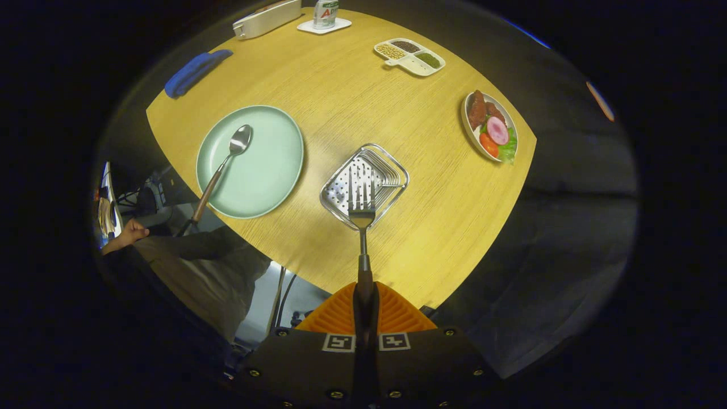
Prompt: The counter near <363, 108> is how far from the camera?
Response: 28 cm

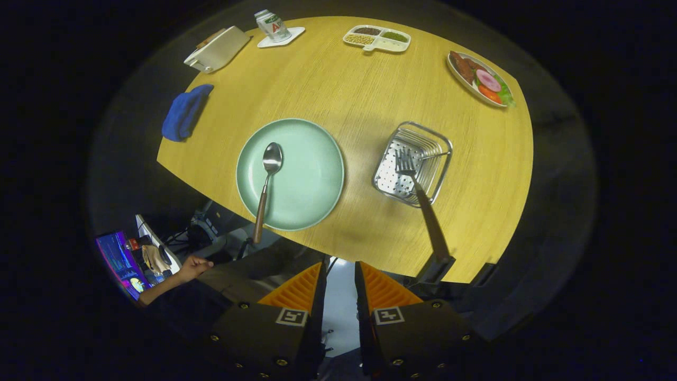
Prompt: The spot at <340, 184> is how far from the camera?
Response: 27 cm

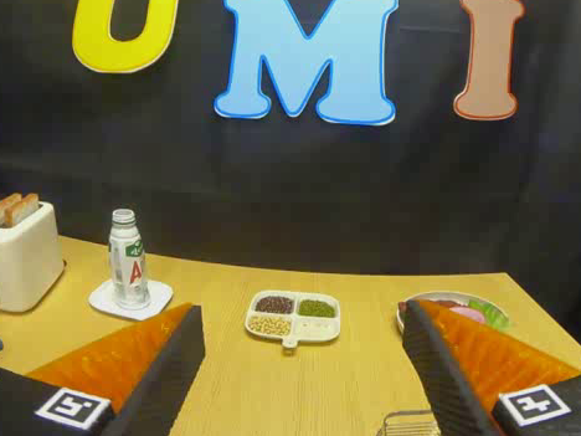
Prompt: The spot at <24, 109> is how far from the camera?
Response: 82 cm

